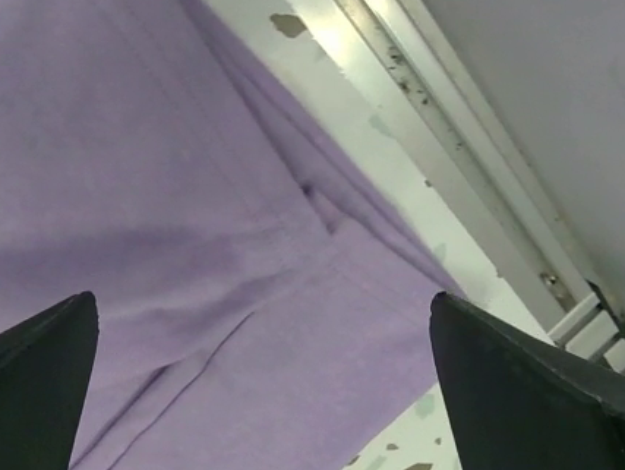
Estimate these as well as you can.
Tell me which of point column 483, row 464 and point column 543, row 135 sits nearer to the lens. -> point column 483, row 464
Is point column 62, row 37 nearer to the camera than point column 312, row 97, or the other way round? -> point column 62, row 37
Give me the depth of point column 171, row 28. Give it in cm. Digits only. -> 18.0
Distance of point column 170, row 195 from the lens? Give it in cm. Digits only. -> 20.0
What's the depth of point column 319, row 44 in this frame? Give it in cm. Digits only. -> 20.0
Next, the distance between point column 543, row 135 and point column 62, row 37. Give it in cm. Digits only. -> 19.4
